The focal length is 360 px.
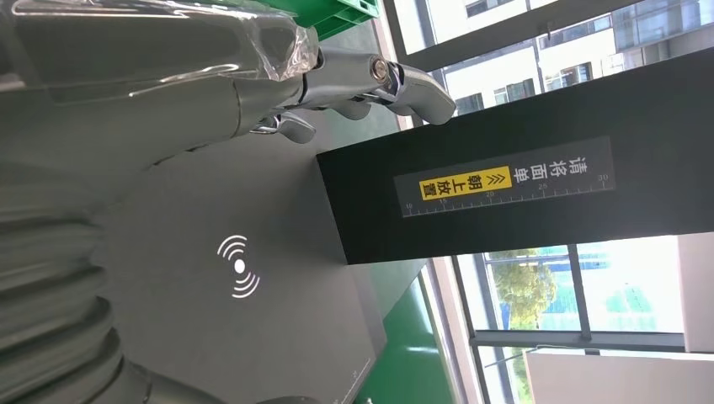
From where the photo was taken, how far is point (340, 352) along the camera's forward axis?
0.413 meters

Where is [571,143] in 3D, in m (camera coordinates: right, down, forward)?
(0.186, -0.054, 0.314)

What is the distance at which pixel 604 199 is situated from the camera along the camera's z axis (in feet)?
1.027

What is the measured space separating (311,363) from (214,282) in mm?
147

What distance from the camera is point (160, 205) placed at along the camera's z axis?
0.249 m

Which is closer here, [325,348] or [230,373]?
[230,373]

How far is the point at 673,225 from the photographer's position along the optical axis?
0.296m

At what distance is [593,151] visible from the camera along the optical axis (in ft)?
1.012

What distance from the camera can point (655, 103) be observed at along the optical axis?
28.3 cm

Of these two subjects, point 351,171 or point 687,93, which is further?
point 351,171

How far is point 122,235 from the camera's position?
0.223m

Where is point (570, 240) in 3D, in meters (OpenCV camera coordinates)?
(0.196, 0.032, 0.333)

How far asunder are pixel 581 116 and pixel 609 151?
0.037m

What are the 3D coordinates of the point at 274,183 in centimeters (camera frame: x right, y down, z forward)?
(-8.3, -2.2, 36.5)

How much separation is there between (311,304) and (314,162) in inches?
6.47

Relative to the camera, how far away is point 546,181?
33.0cm

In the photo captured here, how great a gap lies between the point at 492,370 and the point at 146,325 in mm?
3461

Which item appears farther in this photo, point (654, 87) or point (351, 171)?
point (351, 171)

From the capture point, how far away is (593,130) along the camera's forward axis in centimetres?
30.5

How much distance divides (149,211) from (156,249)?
0.084 feet

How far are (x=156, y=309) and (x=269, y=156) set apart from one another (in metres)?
0.180
